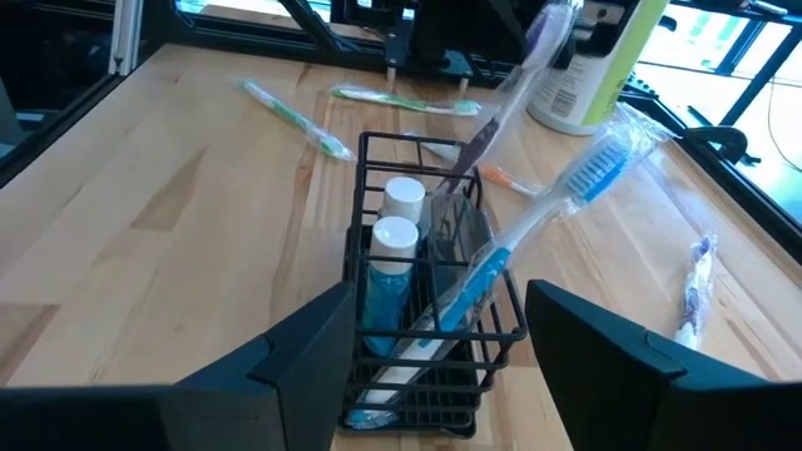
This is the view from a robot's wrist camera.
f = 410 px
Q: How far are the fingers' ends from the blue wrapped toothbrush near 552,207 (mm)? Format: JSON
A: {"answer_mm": 84}
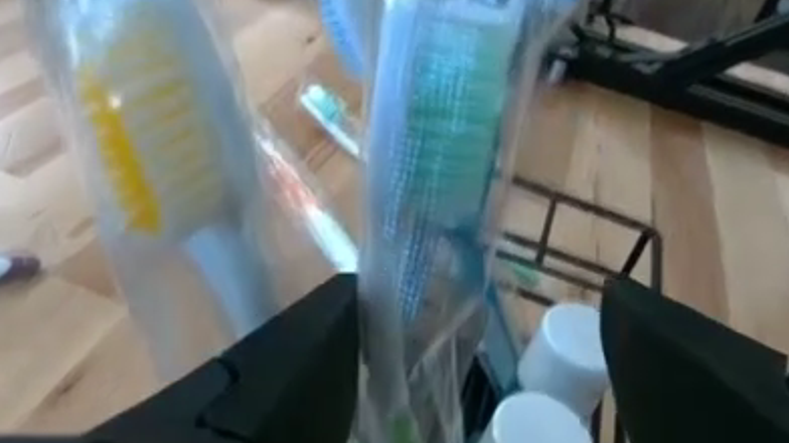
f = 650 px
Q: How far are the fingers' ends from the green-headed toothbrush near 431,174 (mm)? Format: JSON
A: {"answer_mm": 27}
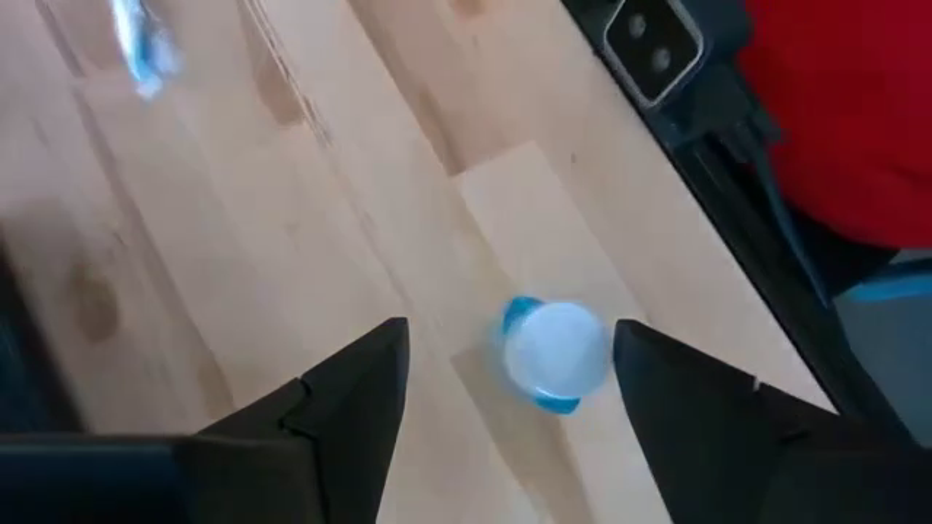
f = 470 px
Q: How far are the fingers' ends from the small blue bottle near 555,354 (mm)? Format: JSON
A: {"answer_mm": 16}
